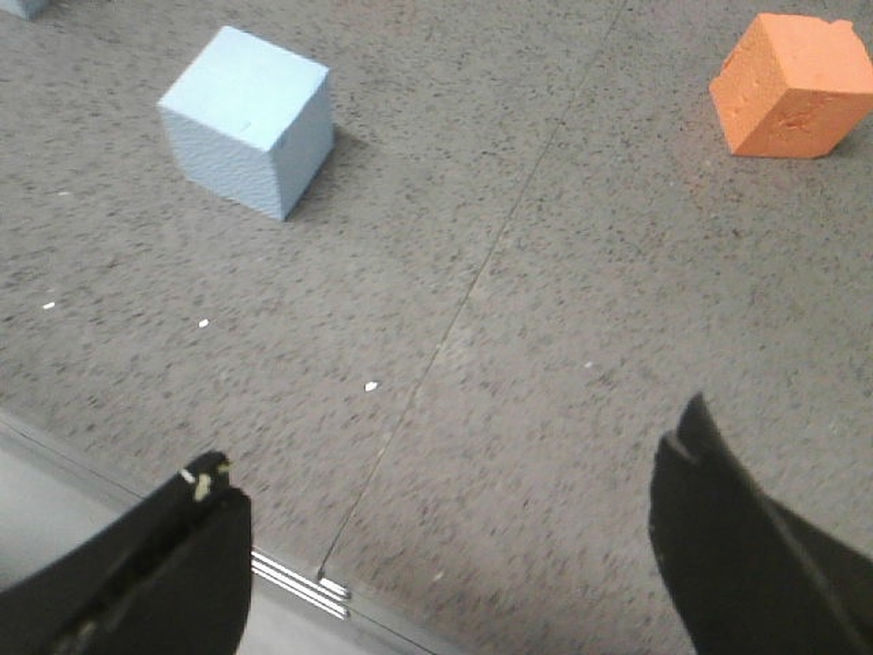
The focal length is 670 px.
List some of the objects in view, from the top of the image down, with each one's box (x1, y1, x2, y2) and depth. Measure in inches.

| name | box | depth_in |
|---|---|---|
| orange cube | [709, 14, 873, 158] | 14.7 |
| light blue cube | [158, 27, 334, 220] | 12.4 |

